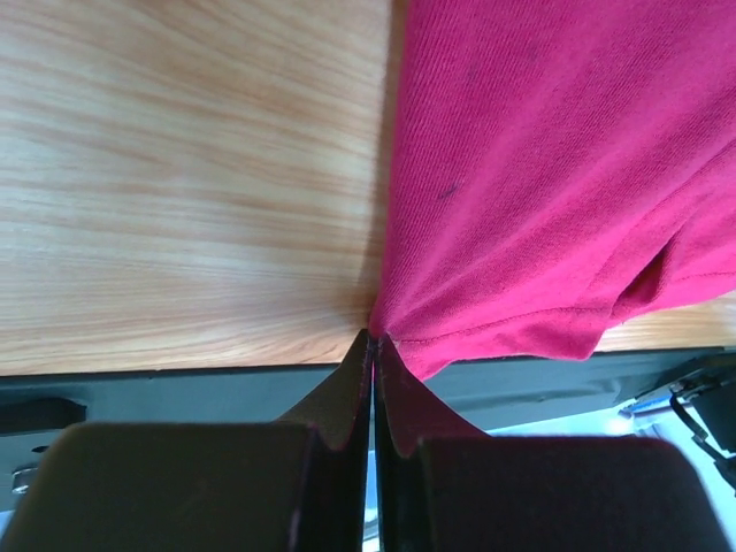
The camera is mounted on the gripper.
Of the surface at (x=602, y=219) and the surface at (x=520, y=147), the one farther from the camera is the surface at (x=602, y=219).
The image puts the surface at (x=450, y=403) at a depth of 0.26 m.
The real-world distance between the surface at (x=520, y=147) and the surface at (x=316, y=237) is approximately 0.05 m.
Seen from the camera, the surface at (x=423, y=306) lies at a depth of 0.14 m.
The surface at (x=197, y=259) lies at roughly 0.10 m from the camera.
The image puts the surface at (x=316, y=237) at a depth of 0.10 m.
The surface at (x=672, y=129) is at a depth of 0.10 m.
